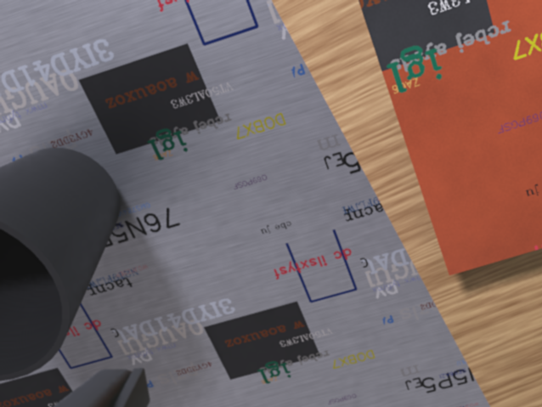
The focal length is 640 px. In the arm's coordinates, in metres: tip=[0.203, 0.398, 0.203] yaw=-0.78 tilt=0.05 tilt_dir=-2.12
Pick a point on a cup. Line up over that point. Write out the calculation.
Cup: at (64, 236)
Spot straight below the gripper: (401, 71)
Offset right in the image ≈ -0.146 m
Offset up in the image ≈ -0.054 m
Image right, in the arm's axes = (cos(yaw), sin(yaw)) = (cos(-0.78), sin(-0.78)) = (0.711, -0.703)
Image up, in the arm's axes = (-sin(yaw), cos(yaw)) = (0.703, 0.711)
Move = offset right × image right + offset up × image up = -0.146 × (0.711, -0.703) + (-0.054) × (0.703, 0.711) = (-0.142, 0.064) m
New position = tip + move = (0.203, 0.398) + (-0.142, 0.064) = (0.061, 0.462) m
Distance to move = √((-0.142)² + 0.064²) = 0.156 m
Lined up before the move (within 0.02 m)? 0.156 ≥ 0.02, so no
